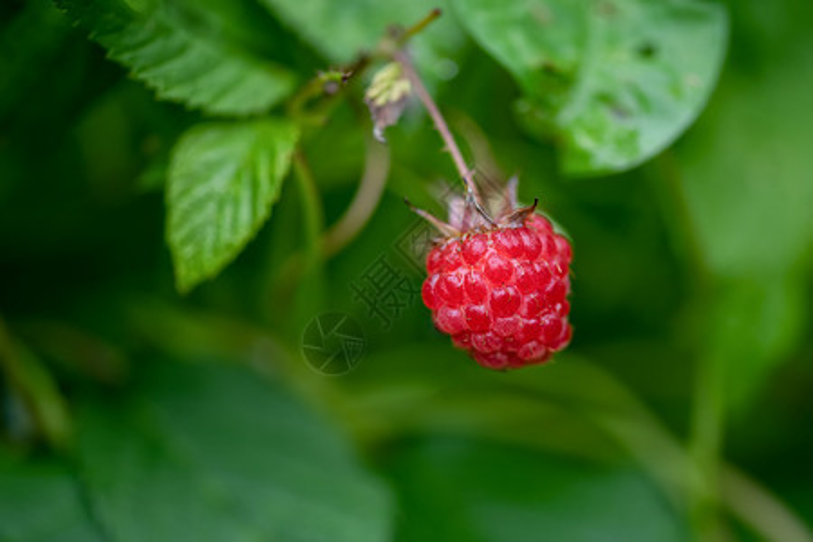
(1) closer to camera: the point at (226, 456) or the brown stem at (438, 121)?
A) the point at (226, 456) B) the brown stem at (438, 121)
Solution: B) the brown stem at (438, 121)
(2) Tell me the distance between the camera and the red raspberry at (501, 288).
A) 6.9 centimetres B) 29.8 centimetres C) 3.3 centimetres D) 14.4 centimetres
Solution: D) 14.4 centimetres
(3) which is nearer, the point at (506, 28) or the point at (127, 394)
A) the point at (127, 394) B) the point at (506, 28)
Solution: B) the point at (506, 28)
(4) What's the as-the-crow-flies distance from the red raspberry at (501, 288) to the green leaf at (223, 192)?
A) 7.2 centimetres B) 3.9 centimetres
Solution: B) 3.9 centimetres
